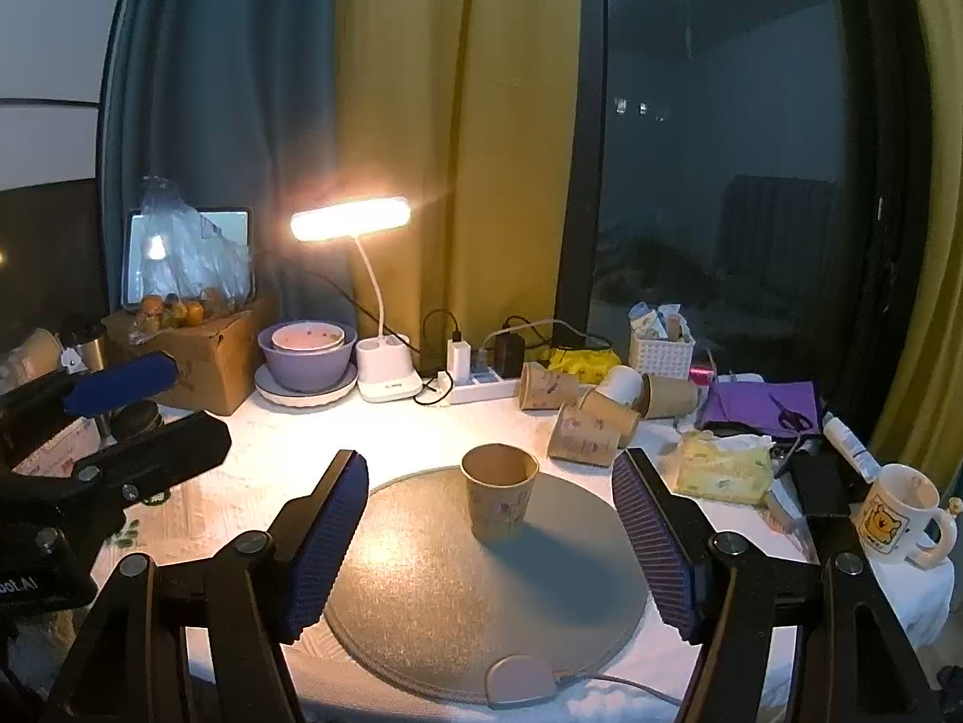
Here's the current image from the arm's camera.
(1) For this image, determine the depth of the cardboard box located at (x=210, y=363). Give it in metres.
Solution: About 0.530 m.
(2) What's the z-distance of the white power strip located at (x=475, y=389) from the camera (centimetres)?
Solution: The white power strip located at (x=475, y=389) sits about 68.9 cm away.
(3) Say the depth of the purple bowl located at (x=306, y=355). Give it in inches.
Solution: I'd say 24.1 in.
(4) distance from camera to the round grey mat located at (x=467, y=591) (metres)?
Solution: Somewhere near 0.340 m.
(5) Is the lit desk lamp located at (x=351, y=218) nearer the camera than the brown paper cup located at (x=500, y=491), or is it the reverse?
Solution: Should be the brown paper cup.
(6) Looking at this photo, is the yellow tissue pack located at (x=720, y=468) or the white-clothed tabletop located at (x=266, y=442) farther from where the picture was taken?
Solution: It's the white-clothed tabletop.
